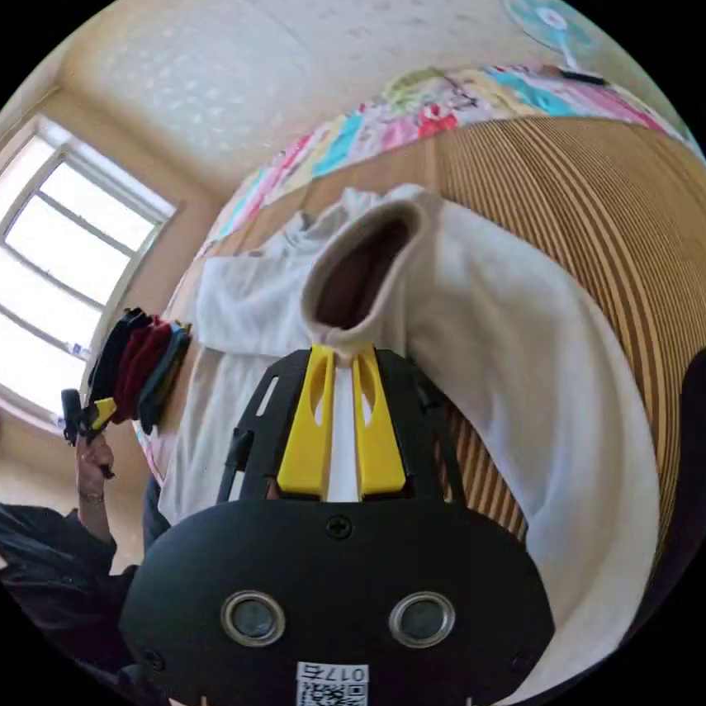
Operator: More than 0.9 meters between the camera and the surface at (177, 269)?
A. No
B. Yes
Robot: B.
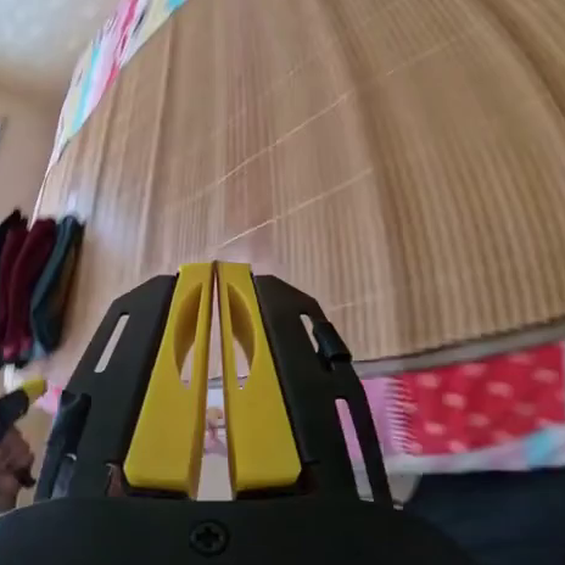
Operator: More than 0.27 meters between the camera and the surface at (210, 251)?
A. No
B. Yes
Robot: B.
